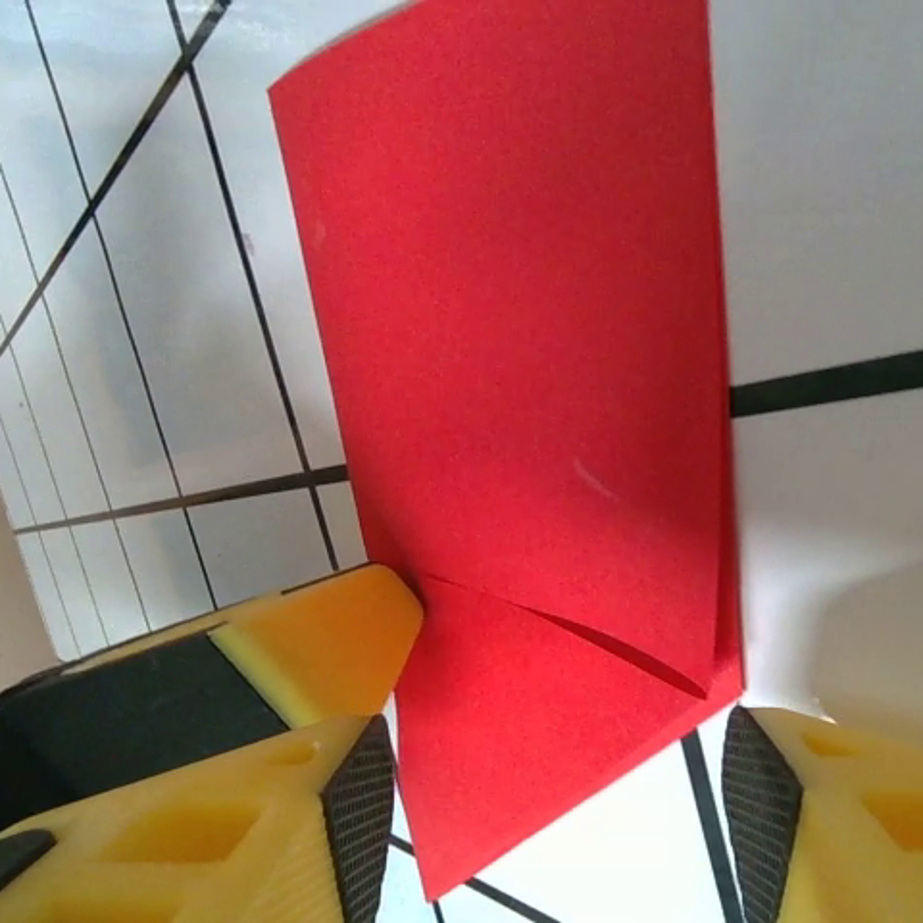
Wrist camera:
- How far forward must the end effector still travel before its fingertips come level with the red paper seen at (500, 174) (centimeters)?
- ~5.1 centimeters.
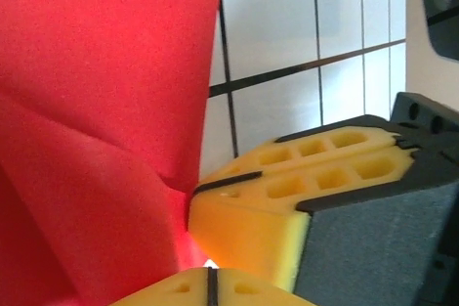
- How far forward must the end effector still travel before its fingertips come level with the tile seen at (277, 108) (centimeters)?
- ~10.7 centimeters.
